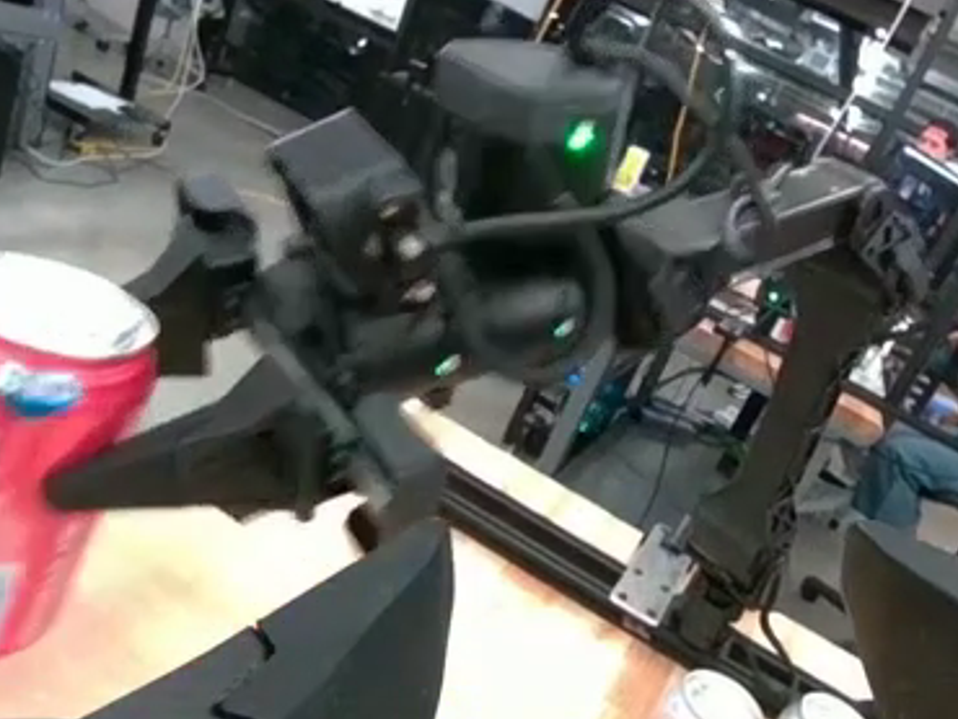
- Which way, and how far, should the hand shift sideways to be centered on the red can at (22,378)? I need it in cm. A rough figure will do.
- 16 cm to the left.
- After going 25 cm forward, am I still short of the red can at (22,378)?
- No.
